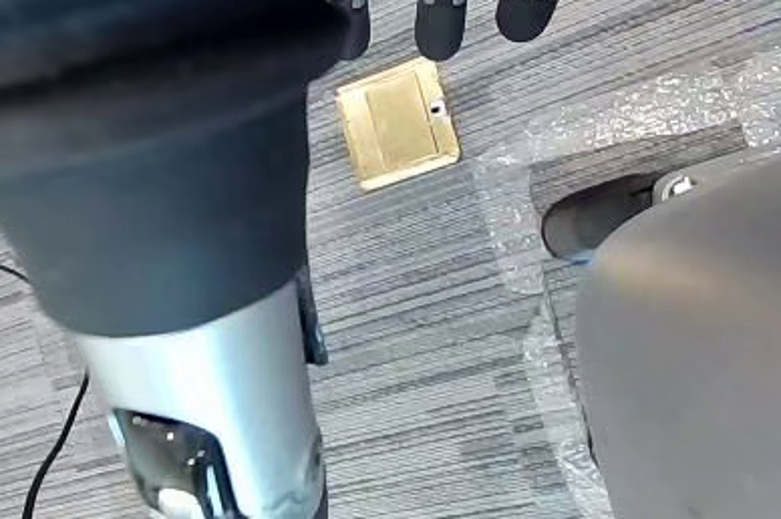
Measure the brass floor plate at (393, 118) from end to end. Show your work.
Real span ≈ 10.9 cm
Endpoints: (379, 74), (413, 175)
Span in pixels = √((413 − 379)² + (175 − 74)²) = 107 px
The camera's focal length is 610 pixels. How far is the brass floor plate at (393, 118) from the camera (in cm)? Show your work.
Distance from the camera = focal length × real span ÷ span in pixels = 610 × 10.9 ÷ 107 = 62.1 cm
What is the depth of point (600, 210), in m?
0.533
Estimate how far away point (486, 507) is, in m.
0.607
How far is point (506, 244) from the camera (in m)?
0.591
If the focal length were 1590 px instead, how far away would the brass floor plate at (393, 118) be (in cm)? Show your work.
Distance from the camera = focal length × real span ÷ span in pixels = 1590 × 10.9 ÷ 107 = 162.0 cm
